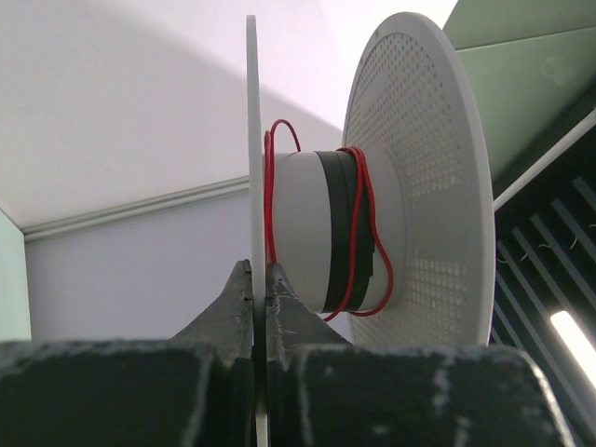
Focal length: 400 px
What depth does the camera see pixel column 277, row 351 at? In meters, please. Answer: ~0.074 meters
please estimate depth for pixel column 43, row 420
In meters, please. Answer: ~0.029 meters
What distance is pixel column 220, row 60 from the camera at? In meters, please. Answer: ~0.694 meters
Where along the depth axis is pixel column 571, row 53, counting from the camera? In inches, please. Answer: ~55.4 inches
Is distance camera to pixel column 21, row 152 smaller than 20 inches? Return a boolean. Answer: false
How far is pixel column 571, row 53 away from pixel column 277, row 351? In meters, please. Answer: ~1.722 meters
